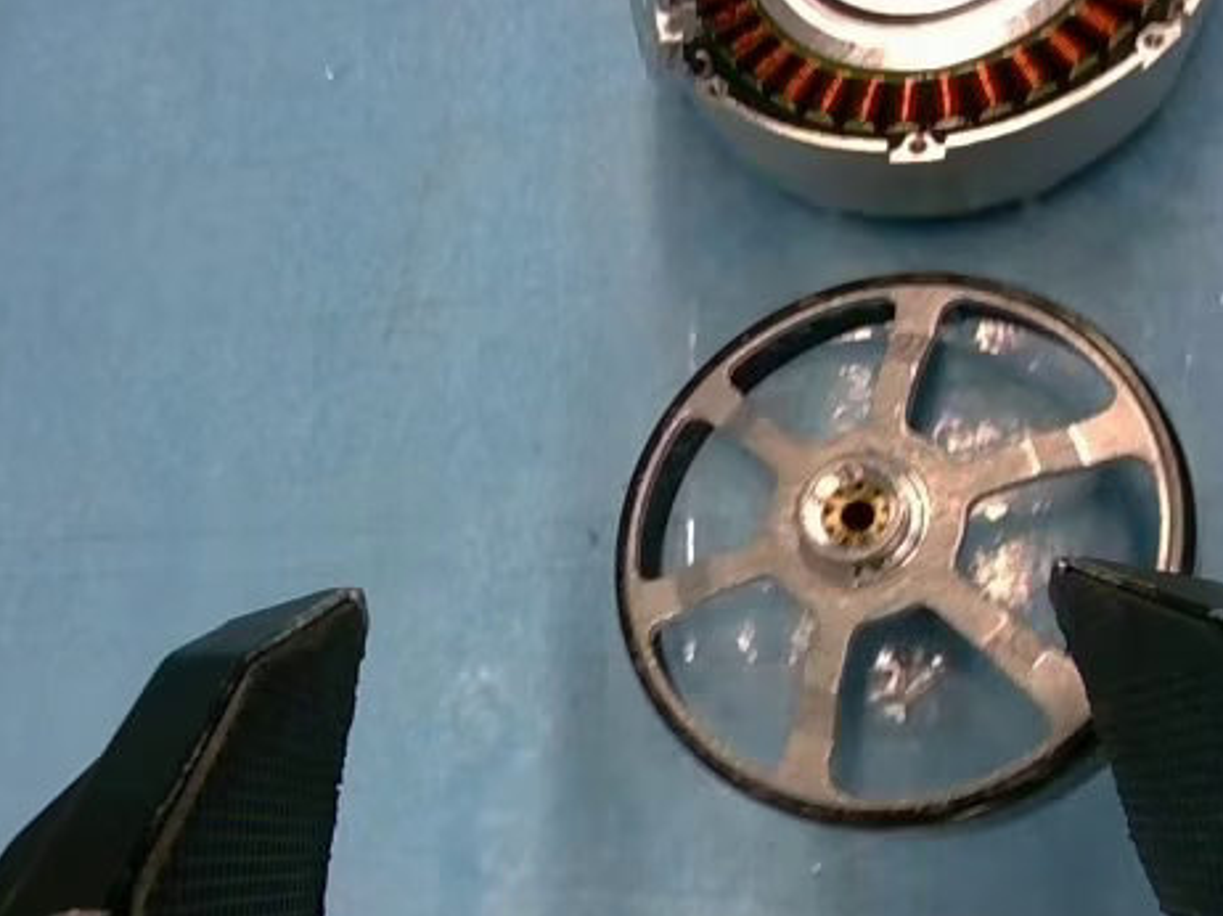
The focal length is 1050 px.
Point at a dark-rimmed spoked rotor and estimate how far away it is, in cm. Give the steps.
Location: (859, 538)
Edge pixels: (748, 791), (1039, 299)
Apparent size = sqrt((1039 - 748)**2 + (791 - 299)**2) = 572 px
Physical size ~ 8.4 cm
Distance = focal length * physical size / apparent size = 1050 * 8.4 / 572 = 15.4 cm
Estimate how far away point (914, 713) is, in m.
0.149
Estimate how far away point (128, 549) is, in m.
0.214
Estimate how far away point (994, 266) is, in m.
0.161
